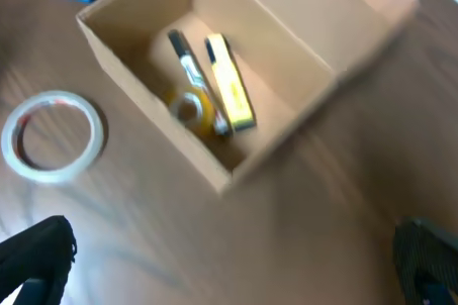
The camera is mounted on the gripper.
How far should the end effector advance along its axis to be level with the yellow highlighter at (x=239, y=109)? 26.1 cm
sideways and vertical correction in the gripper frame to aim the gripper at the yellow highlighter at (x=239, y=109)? 0.7 cm to the right; 6.6 cm down
